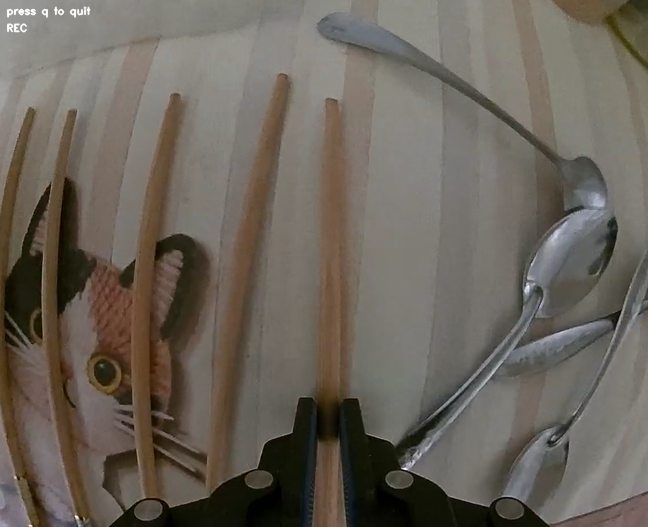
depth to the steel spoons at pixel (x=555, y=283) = 0.115 m
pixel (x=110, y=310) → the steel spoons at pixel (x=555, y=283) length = 0.166 m
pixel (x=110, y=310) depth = 0.114 m
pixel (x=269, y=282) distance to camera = 0.118 m
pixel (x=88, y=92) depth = 0.118 m
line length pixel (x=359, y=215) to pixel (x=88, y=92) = 0.128 m
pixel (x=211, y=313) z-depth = 0.116 m
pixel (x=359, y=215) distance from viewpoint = 0.120 m
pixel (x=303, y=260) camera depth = 0.119 m
